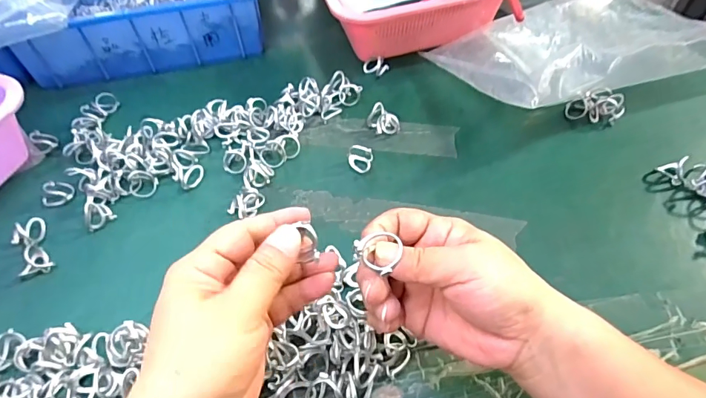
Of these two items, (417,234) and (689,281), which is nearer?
(417,234)

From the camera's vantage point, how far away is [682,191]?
39.4 cm

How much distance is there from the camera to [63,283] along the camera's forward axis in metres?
0.375

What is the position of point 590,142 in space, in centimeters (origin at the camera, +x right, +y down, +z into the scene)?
(23.5, -5.6, 43.5)

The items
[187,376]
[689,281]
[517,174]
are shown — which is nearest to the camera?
[187,376]

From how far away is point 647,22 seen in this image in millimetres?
521

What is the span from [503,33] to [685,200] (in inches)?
10.02

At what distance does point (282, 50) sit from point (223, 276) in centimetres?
41.6

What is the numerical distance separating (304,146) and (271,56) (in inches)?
6.85

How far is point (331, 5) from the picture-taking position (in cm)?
48.0

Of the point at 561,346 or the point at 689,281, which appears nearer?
the point at 561,346

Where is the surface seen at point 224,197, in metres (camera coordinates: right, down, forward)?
(-0.125, -0.002, 0.428)

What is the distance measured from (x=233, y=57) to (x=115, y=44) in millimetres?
133

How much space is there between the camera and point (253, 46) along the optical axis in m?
0.547

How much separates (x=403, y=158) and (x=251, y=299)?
265mm

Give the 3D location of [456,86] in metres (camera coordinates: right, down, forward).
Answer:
(0.116, -0.126, 0.493)

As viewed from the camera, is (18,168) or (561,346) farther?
(18,168)

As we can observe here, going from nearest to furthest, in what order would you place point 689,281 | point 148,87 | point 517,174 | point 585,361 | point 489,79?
point 585,361 → point 689,281 → point 517,174 → point 489,79 → point 148,87

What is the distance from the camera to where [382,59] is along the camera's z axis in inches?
20.35

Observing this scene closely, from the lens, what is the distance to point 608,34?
523 mm

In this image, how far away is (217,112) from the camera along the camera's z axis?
0.468m

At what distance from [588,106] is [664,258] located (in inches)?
6.84

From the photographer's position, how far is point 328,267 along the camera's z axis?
25.6 cm
